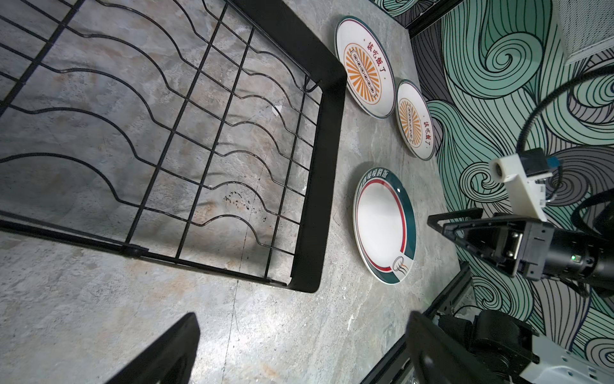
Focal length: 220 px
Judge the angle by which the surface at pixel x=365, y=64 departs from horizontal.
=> 2°.
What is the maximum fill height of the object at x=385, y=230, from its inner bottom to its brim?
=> 0.7 inches.
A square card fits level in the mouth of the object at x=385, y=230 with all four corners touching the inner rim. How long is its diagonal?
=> 7.3 inches.
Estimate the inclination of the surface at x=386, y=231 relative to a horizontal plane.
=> 2°.
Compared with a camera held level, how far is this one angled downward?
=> 49°.
